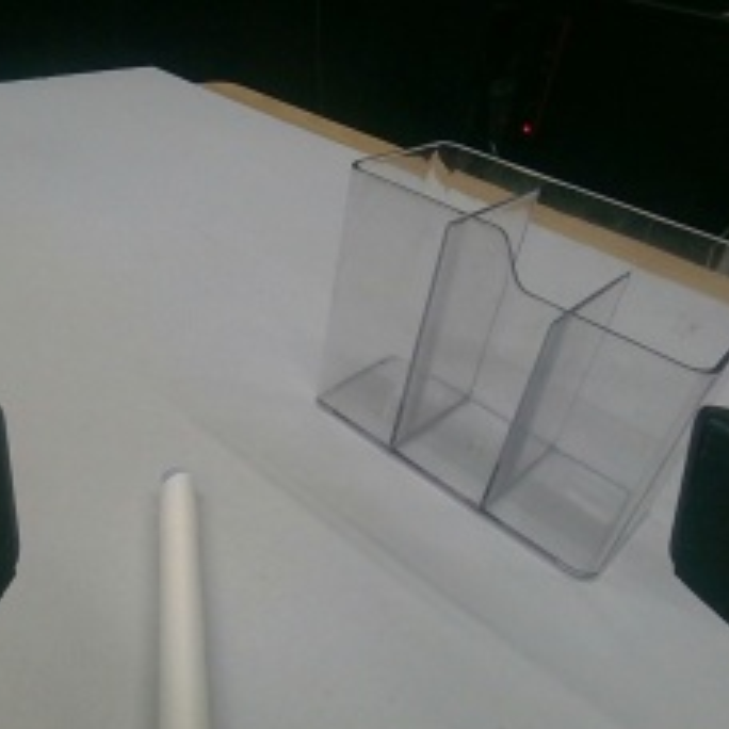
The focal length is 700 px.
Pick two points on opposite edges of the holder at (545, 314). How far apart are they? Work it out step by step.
Actual size ≈ 11.3 cm
Edge pixels: (419, 467), (590, 193)
Apparent size = √((590 − 419)² + (467 − 193)²) = 323 px
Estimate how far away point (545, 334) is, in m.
0.200
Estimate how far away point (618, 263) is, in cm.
23.8
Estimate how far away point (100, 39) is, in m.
1.169
